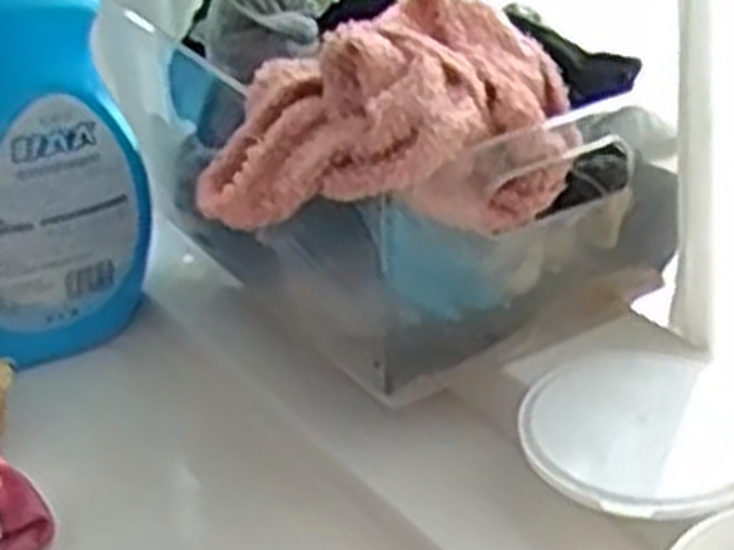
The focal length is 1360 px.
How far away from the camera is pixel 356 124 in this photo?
0.596 meters

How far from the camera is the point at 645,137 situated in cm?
72.3

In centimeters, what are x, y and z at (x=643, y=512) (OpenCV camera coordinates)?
(12.7, 10.9, 61.2)

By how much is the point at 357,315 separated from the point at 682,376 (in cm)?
17.1

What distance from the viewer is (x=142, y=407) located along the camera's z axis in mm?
869

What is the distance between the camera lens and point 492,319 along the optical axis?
2.280 ft

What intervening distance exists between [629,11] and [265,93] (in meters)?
0.498

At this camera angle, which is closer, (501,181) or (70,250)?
(501,181)

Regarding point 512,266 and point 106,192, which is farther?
point 106,192

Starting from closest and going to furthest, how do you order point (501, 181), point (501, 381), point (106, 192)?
point (501, 181) → point (501, 381) → point (106, 192)

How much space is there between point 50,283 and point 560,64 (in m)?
0.317

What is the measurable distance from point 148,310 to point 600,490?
35.6cm

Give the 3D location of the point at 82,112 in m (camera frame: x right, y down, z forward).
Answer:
(-0.156, -0.090, 0.764)

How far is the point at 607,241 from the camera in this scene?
717 mm

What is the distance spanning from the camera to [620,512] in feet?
2.012

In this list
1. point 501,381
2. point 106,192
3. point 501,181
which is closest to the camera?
point 501,181

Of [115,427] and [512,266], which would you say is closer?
[512,266]

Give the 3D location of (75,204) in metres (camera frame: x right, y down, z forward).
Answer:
(-0.164, -0.039, 0.780)

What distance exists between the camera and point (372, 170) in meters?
0.591

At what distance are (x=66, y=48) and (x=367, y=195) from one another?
28.6 cm

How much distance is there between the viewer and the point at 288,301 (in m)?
0.737

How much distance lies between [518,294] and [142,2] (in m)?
0.365

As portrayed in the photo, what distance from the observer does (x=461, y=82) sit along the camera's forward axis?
0.620 metres
